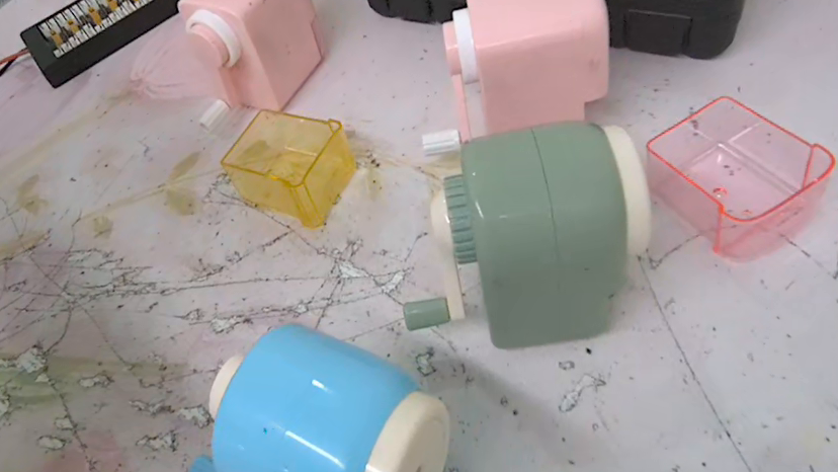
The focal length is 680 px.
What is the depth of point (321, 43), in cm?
45.6
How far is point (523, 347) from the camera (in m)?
0.30
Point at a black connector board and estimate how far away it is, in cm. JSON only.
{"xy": [137, 1], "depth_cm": 53.8}
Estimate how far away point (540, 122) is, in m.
0.35
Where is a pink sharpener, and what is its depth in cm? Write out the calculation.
Position in the image: (245, 9)
Endpoints: (203, 58), (311, 0)
Size in the image = √((311 - 203)² + (58 - 0)²) = 123 px
Physical size ≈ 7.7 cm
Depth = focal length · physical size / size in the image = 680 · 7.7 / 123 = 42.6 cm
